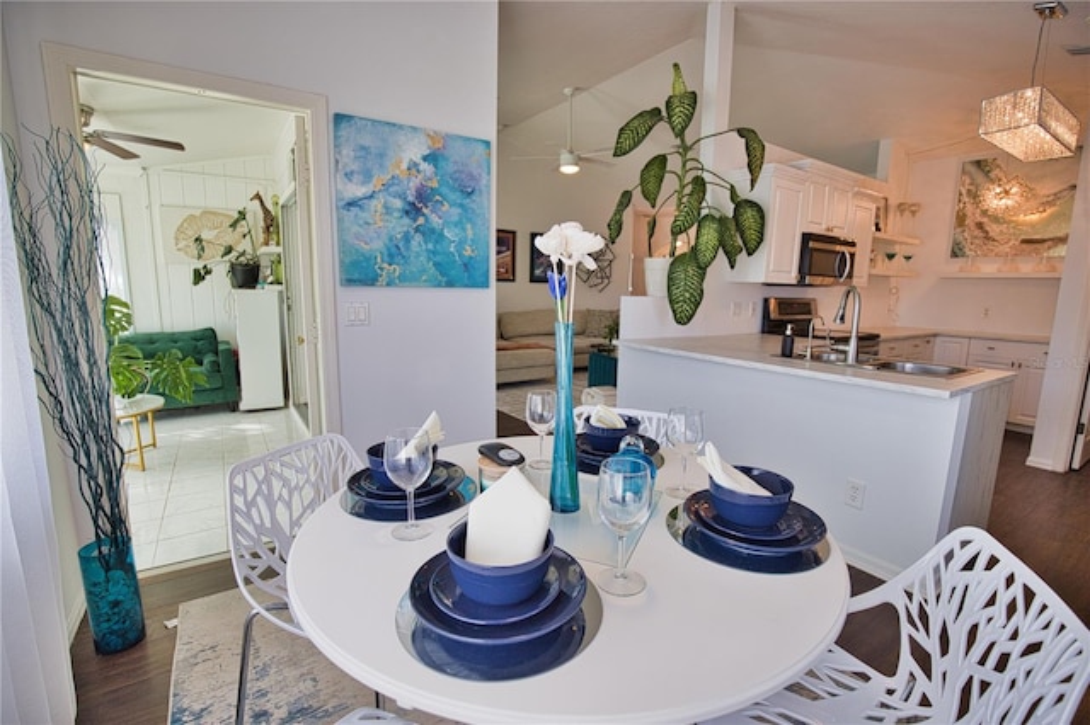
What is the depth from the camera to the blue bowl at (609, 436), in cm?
146.1
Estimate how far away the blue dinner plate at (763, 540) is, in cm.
104.4
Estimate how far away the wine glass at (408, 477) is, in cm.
108.8
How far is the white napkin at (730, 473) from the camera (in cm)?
110.0
